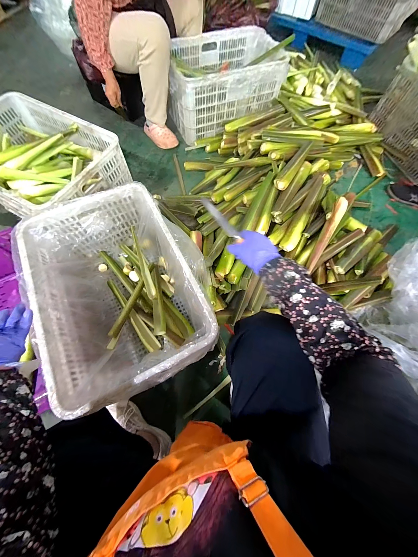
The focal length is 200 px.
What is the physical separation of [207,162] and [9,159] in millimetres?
872

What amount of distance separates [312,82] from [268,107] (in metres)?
0.466

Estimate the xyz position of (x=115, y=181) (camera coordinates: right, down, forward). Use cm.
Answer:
(-39.4, -40.8, 83.5)

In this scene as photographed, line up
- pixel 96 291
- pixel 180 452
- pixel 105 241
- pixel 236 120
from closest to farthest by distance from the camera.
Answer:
pixel 180 452, pixel 96 291, pixel 105 241, pixel 236 120

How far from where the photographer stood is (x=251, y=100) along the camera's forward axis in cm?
110.4

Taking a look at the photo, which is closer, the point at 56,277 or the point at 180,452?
the point at 180,452

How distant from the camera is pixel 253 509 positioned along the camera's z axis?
18.7 cm

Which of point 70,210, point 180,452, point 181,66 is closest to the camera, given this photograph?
point 180,452

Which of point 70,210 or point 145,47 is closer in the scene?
point 70,210

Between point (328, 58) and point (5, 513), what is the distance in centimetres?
282.4

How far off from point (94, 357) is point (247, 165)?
3.497ft

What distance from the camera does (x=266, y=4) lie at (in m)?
1.330

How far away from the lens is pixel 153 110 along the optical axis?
105.6 cm

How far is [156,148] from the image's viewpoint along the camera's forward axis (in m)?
1.186

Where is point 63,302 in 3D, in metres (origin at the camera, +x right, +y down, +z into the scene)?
(-0.473, 0.078, 0.647)

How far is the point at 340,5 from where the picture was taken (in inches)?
57.17

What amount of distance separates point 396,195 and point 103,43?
1637 mm

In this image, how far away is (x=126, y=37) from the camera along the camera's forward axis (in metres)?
0.894

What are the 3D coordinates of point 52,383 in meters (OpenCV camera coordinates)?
(-0.359, 0.239, 0.454)

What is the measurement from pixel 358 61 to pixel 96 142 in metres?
2.150

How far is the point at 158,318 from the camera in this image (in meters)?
0.717

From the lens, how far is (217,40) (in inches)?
44.62

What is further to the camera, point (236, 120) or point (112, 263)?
point (236, 120)
